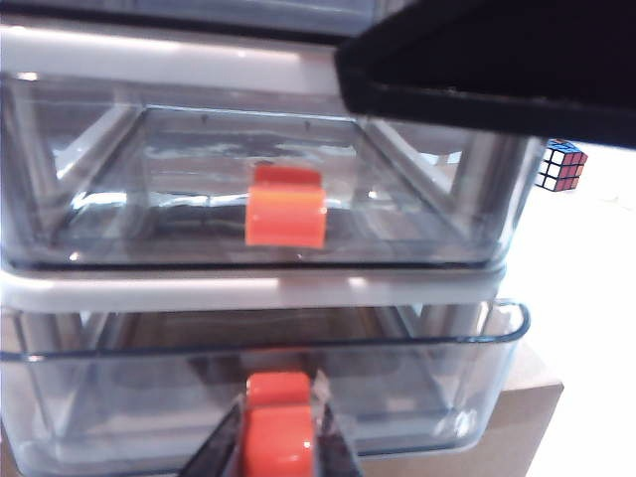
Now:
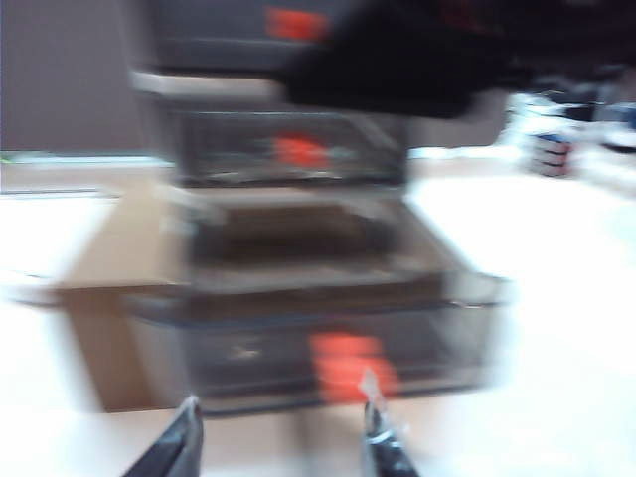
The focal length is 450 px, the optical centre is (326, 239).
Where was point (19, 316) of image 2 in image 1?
out of view
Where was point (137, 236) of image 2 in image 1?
hidden
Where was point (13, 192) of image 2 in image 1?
out of view
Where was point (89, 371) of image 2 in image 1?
out of view
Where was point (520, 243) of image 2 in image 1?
[584, 307]
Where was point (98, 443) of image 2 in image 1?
out of view
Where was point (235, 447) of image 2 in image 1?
out of view
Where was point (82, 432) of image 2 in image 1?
out of view
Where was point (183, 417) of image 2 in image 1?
on the gripper
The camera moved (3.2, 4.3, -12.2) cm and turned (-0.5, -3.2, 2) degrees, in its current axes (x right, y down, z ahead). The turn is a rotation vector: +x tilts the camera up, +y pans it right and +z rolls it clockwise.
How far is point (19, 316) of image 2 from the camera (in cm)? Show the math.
Same point in image 1: out of view, so can't triangulate
Estimated depth ≈ 37.5 cm
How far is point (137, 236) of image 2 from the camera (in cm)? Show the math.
Same point in image 1: hidden, so can't triangulate
Estimated depth ≈ 30.5 cm
